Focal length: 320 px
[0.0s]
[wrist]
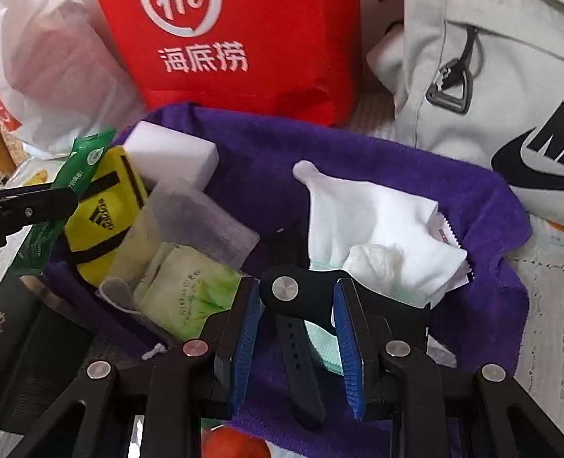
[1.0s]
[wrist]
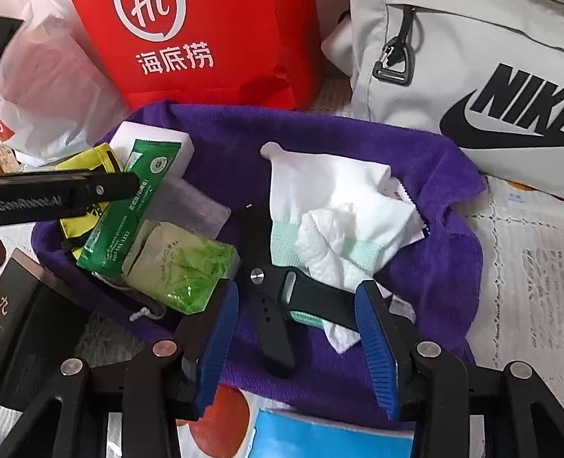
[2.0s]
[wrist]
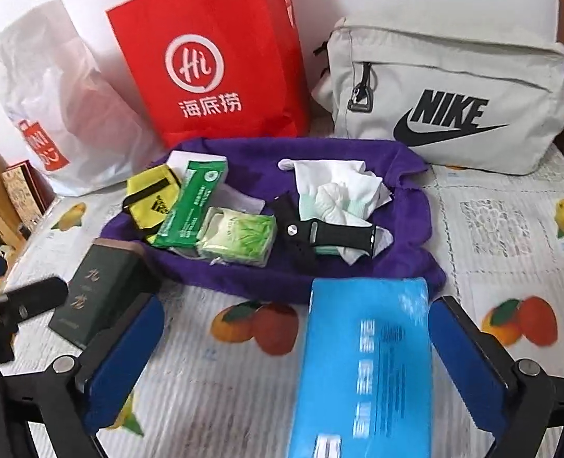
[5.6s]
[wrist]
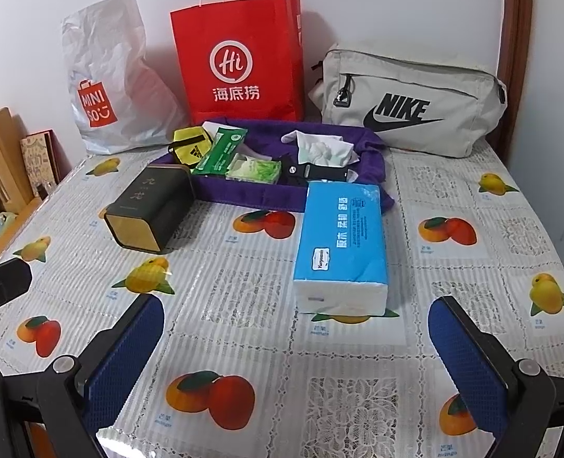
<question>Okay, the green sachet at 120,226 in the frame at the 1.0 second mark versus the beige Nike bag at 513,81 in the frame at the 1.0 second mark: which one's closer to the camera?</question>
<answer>The beige Nike bag.</answer>
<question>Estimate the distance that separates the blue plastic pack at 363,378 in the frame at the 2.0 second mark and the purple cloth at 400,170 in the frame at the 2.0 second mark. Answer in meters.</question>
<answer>0.231 meters.</answer>
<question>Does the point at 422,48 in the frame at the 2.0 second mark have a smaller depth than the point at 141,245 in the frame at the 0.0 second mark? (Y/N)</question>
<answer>N.</answer>
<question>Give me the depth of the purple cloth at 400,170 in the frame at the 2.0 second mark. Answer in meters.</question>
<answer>0.330 meters.</answer>
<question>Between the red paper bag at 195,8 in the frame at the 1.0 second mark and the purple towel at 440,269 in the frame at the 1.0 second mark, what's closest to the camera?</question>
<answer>The purple towel.</answer>
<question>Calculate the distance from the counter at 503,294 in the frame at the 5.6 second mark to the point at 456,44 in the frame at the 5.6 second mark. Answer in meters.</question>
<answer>0.567 meters.</answer>
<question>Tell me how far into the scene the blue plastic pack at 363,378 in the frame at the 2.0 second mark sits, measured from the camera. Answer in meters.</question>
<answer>0.181 meters.</answer>
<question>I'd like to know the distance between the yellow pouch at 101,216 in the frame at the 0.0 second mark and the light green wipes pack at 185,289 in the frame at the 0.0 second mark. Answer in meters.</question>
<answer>0.104 meters.</answer>
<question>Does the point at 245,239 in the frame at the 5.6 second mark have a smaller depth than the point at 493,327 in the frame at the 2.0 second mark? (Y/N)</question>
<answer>N.</answer>
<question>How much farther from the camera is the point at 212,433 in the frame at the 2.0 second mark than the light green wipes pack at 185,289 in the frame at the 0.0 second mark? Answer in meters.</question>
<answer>0.039 meters.</answer>
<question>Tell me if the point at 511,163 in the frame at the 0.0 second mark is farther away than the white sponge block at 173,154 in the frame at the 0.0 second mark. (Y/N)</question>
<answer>N.</answer>
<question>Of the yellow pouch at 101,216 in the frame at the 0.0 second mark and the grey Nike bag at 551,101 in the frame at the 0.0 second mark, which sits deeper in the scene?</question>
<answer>The yellow pouch.</answer>
